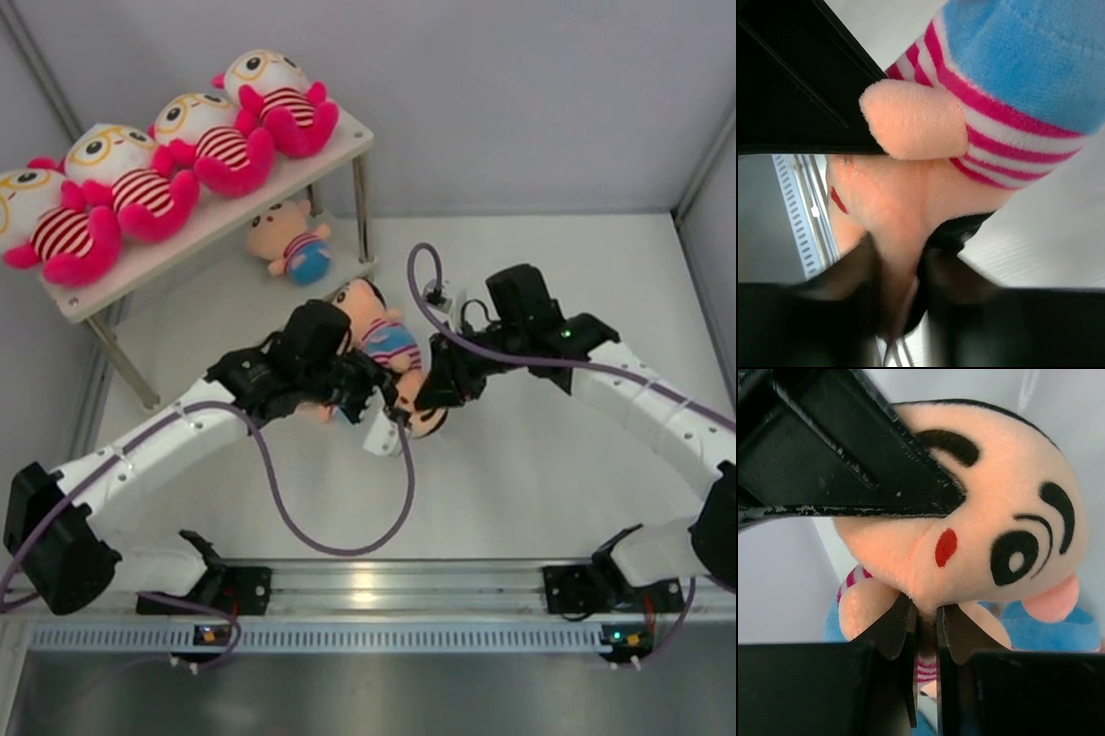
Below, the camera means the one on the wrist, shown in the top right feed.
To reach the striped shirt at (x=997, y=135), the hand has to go right.
